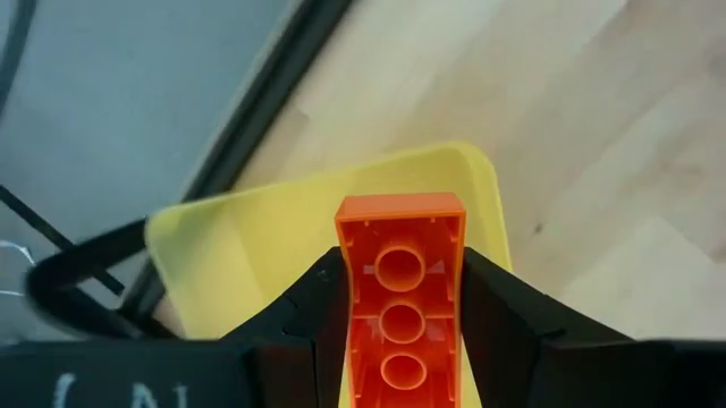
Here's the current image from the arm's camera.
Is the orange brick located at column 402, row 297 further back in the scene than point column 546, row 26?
no
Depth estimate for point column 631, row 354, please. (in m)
0.041 m
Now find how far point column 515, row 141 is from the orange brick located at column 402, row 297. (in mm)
145 mm
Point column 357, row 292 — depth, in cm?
9.8 cm
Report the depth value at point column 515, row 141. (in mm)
204 mm
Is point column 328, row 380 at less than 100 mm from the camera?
yes
